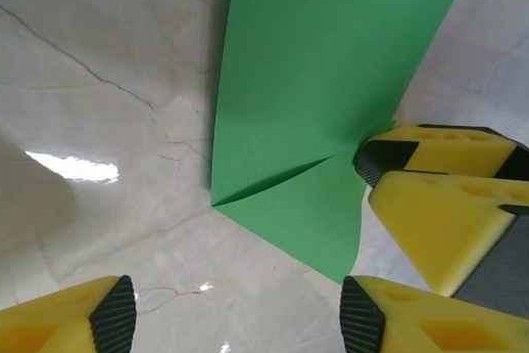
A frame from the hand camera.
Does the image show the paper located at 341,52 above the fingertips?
yes

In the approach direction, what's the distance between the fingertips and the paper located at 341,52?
6.1 centimeters

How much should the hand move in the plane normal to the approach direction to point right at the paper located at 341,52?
3.4 centimeters right; 4.2 centimeters up

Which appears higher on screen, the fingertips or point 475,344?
the fingertips

